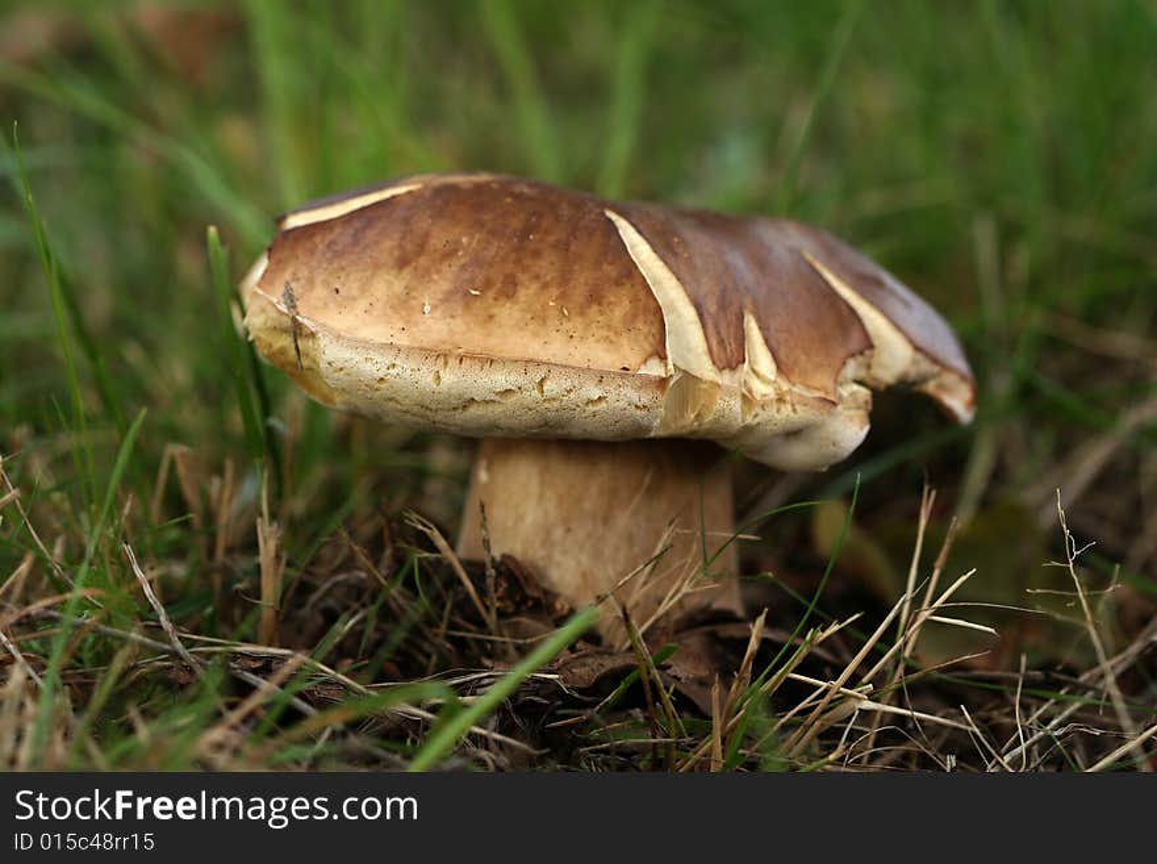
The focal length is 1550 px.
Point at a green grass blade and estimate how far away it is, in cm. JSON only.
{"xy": [79, 589], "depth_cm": 24.1}
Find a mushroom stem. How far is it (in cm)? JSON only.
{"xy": [610, 521], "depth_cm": 30.2}
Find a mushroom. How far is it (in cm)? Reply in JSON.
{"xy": [594, 363], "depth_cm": 25.7}
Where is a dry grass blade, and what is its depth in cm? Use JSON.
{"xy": [1097, 637], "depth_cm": 29.7}
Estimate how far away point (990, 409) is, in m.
0.39
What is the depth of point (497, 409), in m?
0.26
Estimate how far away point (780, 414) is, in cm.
27.2
